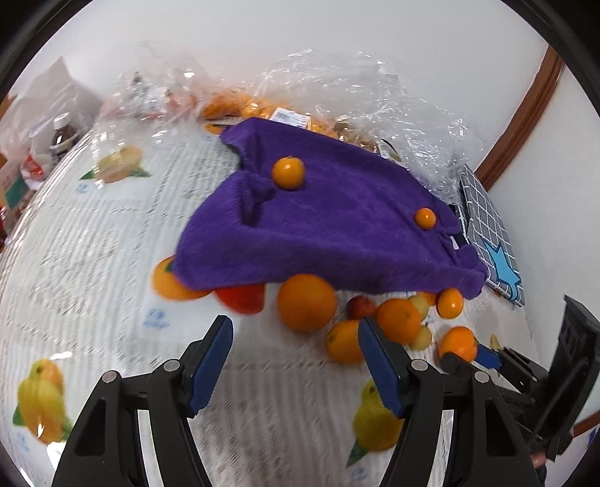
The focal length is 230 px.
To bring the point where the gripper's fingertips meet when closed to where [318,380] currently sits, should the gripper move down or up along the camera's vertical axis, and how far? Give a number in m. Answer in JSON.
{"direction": "down", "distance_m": 0.047}

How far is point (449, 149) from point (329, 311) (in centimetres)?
39.3

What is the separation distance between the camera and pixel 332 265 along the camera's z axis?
172 millimetres

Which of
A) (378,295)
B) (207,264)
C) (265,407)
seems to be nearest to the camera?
(265,407)

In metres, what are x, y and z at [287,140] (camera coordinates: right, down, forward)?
(-0.012, -0.159, 0.277)

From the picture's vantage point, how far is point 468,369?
0.449 ft

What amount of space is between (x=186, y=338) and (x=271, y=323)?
5.9 centimetres

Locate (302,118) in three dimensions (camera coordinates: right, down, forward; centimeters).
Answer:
(1.0, -22.7, 32.0)

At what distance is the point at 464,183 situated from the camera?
0.378m

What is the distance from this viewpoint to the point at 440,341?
0.181 m

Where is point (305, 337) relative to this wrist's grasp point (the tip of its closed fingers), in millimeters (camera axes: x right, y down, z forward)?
(7, 20, 26)

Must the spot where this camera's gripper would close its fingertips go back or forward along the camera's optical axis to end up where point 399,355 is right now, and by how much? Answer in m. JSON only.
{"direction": "back", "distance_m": 0.054}

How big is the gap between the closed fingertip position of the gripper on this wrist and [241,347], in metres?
0.041

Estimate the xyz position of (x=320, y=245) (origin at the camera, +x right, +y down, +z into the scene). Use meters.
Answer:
(0.016, -0.010, 0.160)

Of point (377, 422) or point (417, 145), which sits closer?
point (377, 422)

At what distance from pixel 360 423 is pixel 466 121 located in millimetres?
713

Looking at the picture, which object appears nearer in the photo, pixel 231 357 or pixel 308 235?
pixel 231 357

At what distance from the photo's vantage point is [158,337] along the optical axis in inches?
4.70

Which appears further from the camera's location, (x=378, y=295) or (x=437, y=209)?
(x=437, y=209)

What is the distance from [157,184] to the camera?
187 millimetres

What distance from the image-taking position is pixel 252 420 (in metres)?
0.111

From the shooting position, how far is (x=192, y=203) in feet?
0.619

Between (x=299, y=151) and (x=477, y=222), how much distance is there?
0.396 m

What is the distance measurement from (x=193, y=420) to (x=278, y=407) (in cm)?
5.3

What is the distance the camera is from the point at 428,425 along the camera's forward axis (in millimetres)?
43

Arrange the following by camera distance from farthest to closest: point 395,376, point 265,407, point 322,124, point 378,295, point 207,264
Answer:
point 322,124, point 378,295, point 207,264, point 265,407, point 395,376

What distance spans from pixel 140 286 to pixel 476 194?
2.024ft
